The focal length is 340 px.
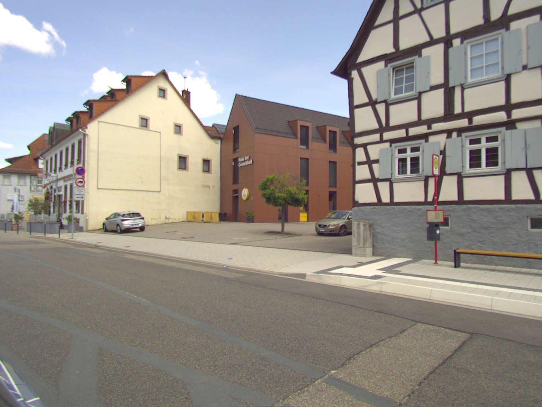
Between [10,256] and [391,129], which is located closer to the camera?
[391,129]

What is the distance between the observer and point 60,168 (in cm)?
3243

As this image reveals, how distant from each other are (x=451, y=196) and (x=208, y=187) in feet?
86.9

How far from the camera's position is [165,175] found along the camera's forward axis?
99.8 feet

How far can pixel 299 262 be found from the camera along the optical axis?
11.5m

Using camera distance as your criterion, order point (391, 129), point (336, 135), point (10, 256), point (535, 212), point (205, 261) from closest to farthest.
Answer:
point (535, 212) → point (391, 129) → point (205, 261) → point (10, 256) → point (336, 135)

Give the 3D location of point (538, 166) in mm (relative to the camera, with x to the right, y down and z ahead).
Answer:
(6680, -898, 8396)

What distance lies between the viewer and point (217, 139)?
34.6 meters

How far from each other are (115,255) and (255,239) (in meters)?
7.60

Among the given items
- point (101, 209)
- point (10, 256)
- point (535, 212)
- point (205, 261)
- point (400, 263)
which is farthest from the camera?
point (101, 209)

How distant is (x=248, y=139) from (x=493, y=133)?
22.3 m

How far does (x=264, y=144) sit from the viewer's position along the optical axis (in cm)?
2914

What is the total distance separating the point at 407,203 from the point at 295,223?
20297 mm

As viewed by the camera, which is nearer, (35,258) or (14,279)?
(14,279)

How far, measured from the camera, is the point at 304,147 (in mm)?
31576

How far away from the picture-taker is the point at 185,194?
31754 millimetres

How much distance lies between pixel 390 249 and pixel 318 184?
70.5 ft

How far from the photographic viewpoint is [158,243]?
19001 millimetres

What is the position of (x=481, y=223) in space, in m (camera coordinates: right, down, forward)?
(5.75, 0.54, 9.19)

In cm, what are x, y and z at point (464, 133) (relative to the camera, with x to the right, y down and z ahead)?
(554, -194, 961)

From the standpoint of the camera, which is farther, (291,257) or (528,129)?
(291,257)

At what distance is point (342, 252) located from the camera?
13.7 metres

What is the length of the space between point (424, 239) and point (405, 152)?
9.02 ft
